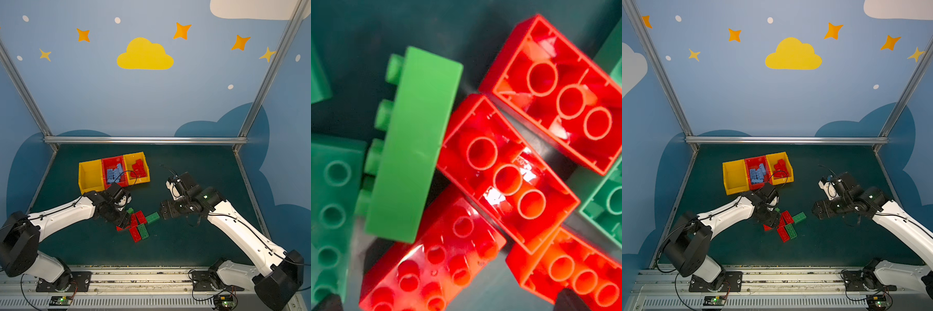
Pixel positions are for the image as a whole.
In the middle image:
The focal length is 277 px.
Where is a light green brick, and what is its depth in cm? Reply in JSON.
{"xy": [412, 147], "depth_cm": 9.7}
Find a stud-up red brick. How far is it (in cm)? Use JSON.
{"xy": [431, 268], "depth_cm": 11.9}
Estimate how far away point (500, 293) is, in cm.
15.3
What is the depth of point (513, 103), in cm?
11.0
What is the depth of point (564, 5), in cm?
12.6
